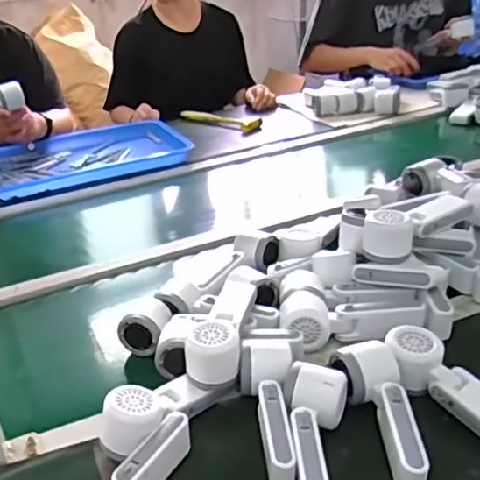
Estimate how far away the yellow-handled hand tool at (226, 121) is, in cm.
159.5
